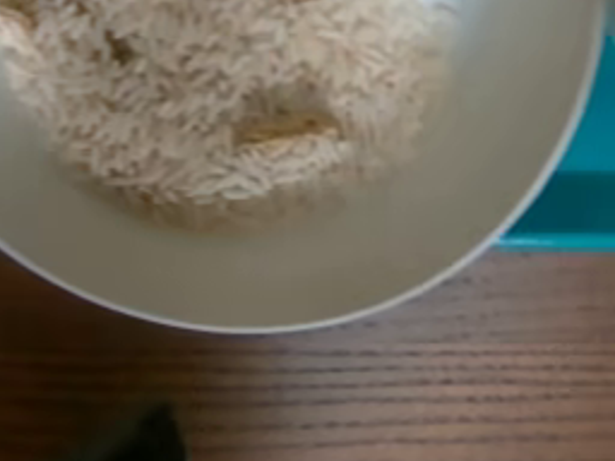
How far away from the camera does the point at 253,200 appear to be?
0.547 ft

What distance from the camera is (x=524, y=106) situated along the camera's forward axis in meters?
0.137

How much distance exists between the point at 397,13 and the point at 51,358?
130mm

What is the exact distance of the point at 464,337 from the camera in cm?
21.4

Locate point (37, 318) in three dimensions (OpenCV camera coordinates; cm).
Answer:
(-6.8, 2.2, 21.5)

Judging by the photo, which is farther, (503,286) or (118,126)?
(503,286)

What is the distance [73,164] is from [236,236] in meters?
0.035

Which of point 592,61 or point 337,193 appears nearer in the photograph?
point 592,61

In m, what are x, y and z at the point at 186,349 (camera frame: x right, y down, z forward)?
(-0.031, 0.031, 0.219)

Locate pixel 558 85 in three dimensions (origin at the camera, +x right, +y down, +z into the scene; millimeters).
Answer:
(43, -25, 129)

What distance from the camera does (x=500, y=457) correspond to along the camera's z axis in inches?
9.20

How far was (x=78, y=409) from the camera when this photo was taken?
22.9 centimetres

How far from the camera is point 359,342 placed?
0.707ft

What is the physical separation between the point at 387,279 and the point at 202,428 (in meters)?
0.103

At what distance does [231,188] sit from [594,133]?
0.282 ft

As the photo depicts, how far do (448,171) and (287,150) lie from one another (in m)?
0.034

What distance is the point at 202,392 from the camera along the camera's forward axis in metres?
0.225

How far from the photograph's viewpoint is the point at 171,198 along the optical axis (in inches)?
6.50

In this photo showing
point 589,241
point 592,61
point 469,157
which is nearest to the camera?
point 592,61

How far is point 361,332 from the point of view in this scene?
214mm

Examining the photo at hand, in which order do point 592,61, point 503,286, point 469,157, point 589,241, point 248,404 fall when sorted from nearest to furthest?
point 592,61 → point 469,157 → point 589,241 → point 503,286 → point 248,404

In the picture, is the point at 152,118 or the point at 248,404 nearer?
the point at 152,118

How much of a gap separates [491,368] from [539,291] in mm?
27
